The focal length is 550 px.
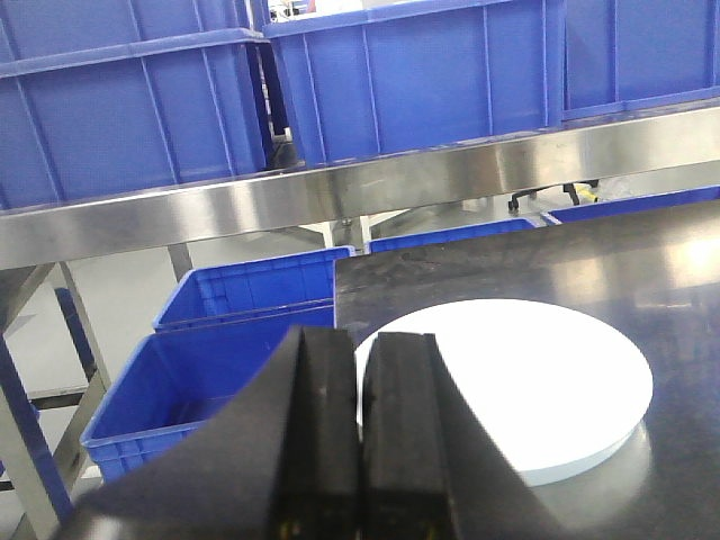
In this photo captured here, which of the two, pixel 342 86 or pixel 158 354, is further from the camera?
pixel 158 354

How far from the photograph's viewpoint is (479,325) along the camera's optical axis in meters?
0.427

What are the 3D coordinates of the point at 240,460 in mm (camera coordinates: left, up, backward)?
(13, -26, -69)

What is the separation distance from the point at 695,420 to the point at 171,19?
0.586 m

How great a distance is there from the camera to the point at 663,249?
1.711ft

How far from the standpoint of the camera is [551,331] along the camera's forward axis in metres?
0.400

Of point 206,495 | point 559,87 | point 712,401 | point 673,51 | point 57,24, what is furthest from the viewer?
point 673,51

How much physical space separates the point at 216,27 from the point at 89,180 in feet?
0.738

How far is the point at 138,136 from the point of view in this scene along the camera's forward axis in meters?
0.624

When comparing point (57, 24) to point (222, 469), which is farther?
point (57, 24)

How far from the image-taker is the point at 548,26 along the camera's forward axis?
0.616 m

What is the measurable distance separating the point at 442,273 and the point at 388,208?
0.109m

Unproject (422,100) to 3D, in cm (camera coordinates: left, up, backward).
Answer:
(-8.7, 16.8, -63.9)

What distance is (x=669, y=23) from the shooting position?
0.718 meters

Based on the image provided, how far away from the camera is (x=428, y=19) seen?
0.609 metres

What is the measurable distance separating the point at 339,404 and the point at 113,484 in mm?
41

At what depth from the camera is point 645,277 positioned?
0.478 metres

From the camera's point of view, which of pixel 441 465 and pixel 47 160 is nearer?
pixel 441 465

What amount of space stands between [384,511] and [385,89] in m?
0.600

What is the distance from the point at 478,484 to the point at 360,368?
305 mm

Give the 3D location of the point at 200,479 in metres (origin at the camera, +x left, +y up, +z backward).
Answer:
(0.017, -0.027, -0.064)

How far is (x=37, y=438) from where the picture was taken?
74.8cm

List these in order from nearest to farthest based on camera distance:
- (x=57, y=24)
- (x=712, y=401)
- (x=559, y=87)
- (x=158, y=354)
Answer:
(x=712, y=401) → (x=57, y=24) → (x=559, y=87) → (x=158, y=354)
